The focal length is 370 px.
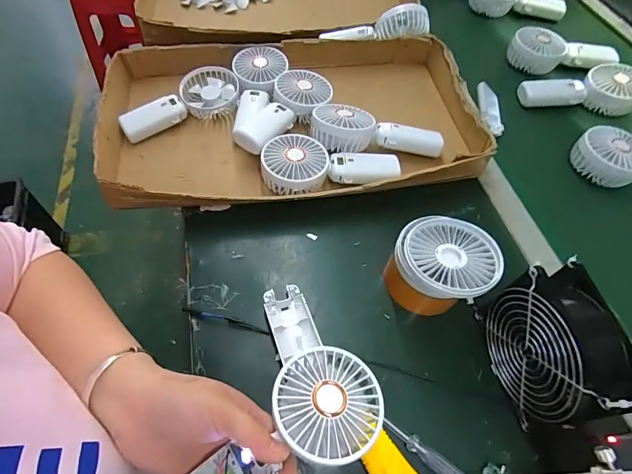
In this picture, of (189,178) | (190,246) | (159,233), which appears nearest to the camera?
(190,246)

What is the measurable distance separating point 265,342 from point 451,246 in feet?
0.71

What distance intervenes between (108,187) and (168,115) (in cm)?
16.0

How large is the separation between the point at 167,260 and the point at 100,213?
2.244 ft

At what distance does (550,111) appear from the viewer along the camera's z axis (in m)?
0.62

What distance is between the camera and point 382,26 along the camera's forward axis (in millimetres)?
636

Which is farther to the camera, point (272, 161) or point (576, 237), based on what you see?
point (576, 237)

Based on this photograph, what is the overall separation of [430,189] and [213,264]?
1.007 ft

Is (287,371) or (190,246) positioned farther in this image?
(190,246)

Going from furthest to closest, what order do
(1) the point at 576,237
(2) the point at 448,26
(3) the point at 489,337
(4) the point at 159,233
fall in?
(4) the point at 159,233
(2) the point at 448,26
(1) the point at 576,237
(3) the point at 489,337

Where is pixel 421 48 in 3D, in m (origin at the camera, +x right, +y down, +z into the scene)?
(0.174, -0.316, 0.636)

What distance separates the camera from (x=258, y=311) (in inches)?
15.86

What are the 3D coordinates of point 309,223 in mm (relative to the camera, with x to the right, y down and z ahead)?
(-10, -17, 480)

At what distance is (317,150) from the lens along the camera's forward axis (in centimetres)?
48.7

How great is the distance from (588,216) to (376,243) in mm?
352

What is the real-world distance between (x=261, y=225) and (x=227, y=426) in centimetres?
27.1

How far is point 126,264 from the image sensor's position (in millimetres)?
1258

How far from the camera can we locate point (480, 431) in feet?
1.17

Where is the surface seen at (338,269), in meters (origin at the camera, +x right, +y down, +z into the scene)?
(0.025, 0.040, 0.442)

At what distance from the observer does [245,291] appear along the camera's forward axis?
16.39 inches

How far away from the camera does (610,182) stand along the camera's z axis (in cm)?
52.7

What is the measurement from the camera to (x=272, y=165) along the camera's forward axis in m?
0.47
